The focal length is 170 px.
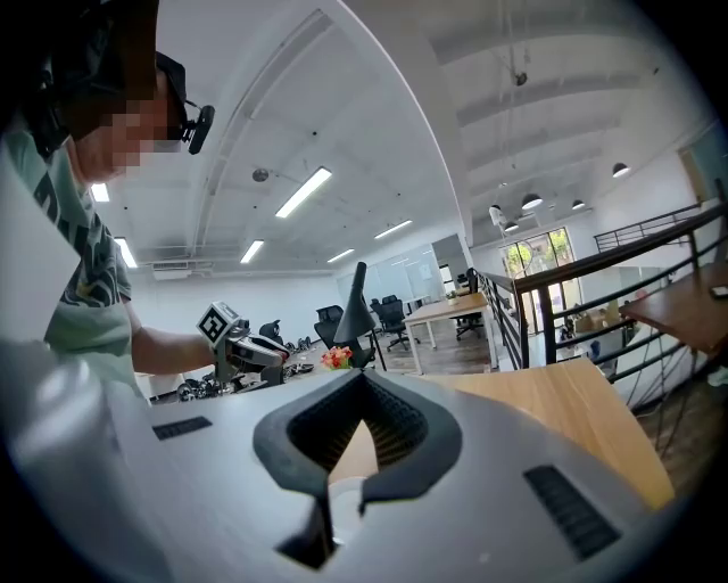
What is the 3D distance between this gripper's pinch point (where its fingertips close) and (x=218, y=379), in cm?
37.7

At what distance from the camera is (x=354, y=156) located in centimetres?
273.1

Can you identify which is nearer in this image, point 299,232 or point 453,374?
point 453,374

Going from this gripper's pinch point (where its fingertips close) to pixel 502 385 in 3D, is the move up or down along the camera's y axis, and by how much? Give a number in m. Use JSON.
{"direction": "down", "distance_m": 0.255}

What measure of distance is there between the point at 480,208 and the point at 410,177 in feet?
12.073

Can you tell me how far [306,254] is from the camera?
235.08 inches

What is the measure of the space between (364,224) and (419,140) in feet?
11.292

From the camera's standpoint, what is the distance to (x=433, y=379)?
609 mm

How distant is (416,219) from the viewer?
542.5 cm

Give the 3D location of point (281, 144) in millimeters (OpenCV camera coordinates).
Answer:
(-1267, -2182, 1980)

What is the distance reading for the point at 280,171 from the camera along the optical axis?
250.3cm

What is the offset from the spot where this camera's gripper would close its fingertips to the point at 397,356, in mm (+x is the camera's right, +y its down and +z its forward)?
(582, 1174, 2800)

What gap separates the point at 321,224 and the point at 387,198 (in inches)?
83.08

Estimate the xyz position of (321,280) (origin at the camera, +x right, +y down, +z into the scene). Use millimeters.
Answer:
(-1773, -306, 6764)

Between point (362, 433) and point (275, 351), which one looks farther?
point (362, 433)

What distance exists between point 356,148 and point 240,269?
445.3cm

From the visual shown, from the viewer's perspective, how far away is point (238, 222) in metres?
3.407

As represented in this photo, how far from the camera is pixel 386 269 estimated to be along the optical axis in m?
5.985

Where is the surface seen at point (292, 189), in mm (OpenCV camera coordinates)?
(-1505, -2051, 3119)

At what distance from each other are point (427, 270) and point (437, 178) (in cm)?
276.8

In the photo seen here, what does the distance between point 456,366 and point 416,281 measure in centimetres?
382.2

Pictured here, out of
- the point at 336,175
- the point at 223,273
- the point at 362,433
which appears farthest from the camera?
the point at 223,273

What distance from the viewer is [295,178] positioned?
2.817m

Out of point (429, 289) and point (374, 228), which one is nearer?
point (429, 289)

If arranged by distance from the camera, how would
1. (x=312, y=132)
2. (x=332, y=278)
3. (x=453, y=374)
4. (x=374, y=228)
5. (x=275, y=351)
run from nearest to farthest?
(x=275, y=351) → (x=453, y=374) → (x=312, y=132) → (x=374, y=228) → (x=332, y=278)

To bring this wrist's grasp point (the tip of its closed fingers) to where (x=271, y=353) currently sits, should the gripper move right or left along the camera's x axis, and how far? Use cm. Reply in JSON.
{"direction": "left", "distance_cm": 18.3}

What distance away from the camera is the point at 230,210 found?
9.507ft
